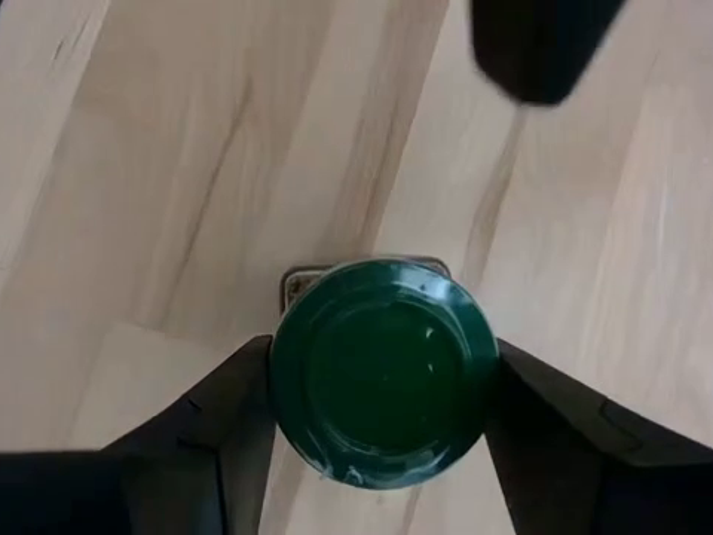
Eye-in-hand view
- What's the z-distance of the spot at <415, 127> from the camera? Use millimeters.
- 205 millimeters, roughly.
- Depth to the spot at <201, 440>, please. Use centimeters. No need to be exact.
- Maybe 6 centimeters.
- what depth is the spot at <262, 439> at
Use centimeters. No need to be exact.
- The depth is 8 centimeters.
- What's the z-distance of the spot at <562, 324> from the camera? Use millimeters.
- It's roughly 205 millimeters from the lens.
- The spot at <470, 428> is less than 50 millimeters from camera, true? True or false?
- false
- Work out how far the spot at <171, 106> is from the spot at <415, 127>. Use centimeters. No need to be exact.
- The distance is about 10 centimeters.
